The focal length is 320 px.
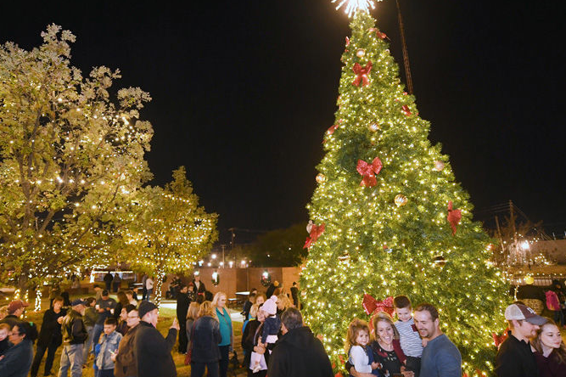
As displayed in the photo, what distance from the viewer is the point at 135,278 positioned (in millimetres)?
34499

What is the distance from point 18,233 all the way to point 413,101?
12.3 m

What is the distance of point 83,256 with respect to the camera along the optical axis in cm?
1117

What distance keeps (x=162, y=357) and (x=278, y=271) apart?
22.4 m

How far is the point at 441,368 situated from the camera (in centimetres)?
335

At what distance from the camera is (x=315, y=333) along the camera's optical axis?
7.05 meters

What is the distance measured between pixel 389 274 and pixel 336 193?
6.89ft

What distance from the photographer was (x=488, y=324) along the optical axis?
21.0 ft

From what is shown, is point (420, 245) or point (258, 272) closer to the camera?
point (420, 245)

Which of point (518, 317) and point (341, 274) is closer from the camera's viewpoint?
point (518, 317)

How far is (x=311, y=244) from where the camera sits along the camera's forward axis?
794 centimetres

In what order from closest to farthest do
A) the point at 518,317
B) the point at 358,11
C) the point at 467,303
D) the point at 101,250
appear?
the point at 518,317
the point at 467,303
the point at 358,11
the point at 101,250

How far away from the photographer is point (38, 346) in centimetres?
787

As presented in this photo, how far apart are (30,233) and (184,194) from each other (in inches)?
467

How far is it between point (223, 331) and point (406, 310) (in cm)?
443

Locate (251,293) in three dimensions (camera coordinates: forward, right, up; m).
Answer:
(8.32, -0.82, -2.70)

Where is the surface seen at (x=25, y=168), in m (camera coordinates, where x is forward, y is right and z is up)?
(10.75, -9.05, 0.69)

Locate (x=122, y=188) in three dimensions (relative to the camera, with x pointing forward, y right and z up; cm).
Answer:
(1256, -644, -2)

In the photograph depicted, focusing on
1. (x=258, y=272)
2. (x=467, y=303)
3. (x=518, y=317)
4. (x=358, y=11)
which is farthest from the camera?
(x=258, y=272)

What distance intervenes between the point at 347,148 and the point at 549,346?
17.0 ft

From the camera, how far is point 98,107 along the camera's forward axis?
12.1 m

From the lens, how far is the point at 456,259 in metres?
6.56

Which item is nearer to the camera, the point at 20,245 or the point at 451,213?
the point at 451,213
